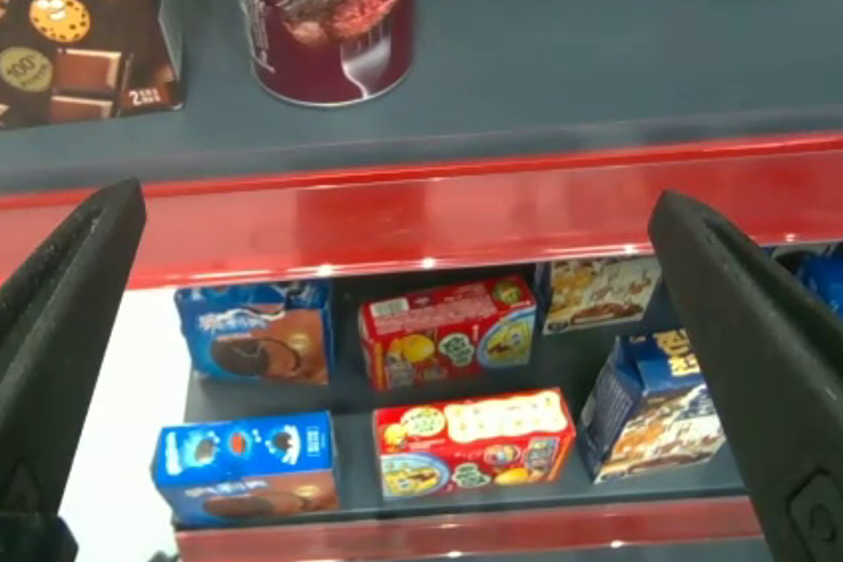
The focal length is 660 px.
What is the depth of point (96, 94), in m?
0.246
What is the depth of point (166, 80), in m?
0.245
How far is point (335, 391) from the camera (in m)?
0.634
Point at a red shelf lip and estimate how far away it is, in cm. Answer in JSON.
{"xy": [808, 188], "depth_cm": 23.7}
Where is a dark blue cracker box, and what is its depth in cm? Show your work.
Location: (240, 469)
Edge pixels: (154, 479), (333, 462)
Size in the image = √((333 − 154)² + (479 − 462)²) = 180 px
Real size ≈ 13.5 cm
Depth = focal length × real size ÷ size in the image = 660 × 13.5 ÷ 180 = 49.5 cm
